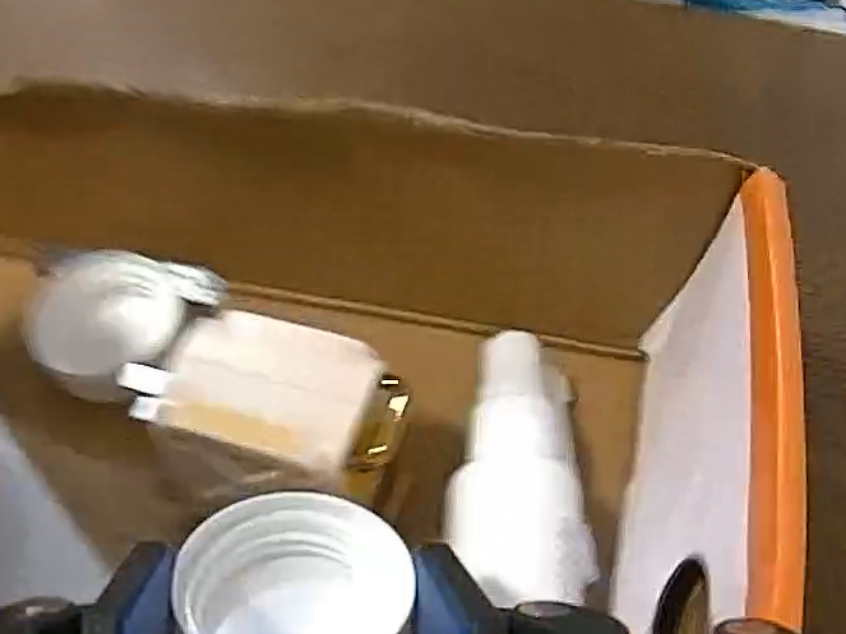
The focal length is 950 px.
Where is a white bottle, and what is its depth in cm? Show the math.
Position in the image: (514, 489)
Edges: (448, 484), (576, 461)
Size in the image = √((576 - 448)² + (484 - 461)²) = 130 px
Actual size ≈ 2.8 cm
Distance = focal length · actual size / size in the image = 950 · 2.8 / 130 = 20.5 cm
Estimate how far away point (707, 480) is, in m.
0.160
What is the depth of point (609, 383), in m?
0.226
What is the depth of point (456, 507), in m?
0.193
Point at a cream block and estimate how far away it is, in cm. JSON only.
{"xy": [278, 397], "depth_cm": 19.1}
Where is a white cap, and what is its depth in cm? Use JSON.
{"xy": [292, 616], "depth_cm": 13.8}
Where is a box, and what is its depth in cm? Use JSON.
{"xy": [771, 390], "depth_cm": 14.7}
